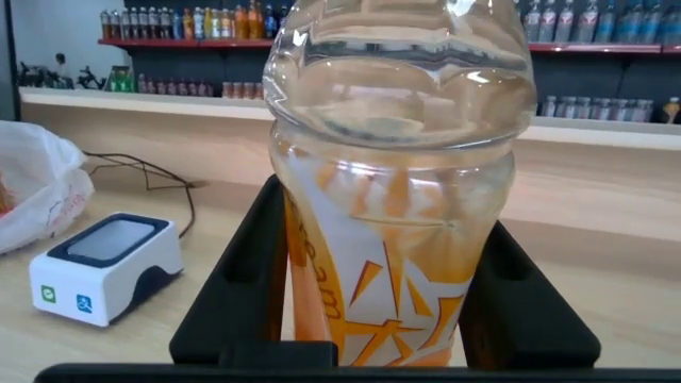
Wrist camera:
**Question:** Do you think the spot at pixel <230, 212> or the spot at pixel <587, 23> is closer to the camera?
**Answer:** the spot at pixel <230, 212>

**Question:** Please report the distance between the lens and the spot at pixel <585, 163>.
**Answer:** 19.5 inches

**Question:** What's the distance to the spot at pixel <628, 183> from the camera position?
**Answer:** 19.1 inches

**Question:** Please compute the straight-line distance between the spot at pixel <617, 112> and the spot at pixel <628, 183>.
**Answer:** 57.8 inches

**Question:** Looking at this photo, is the spot at pixel <631, 231> farther from the camera than the spot at pixel <244, 73>? Answer yes or no.
**Answer:** no

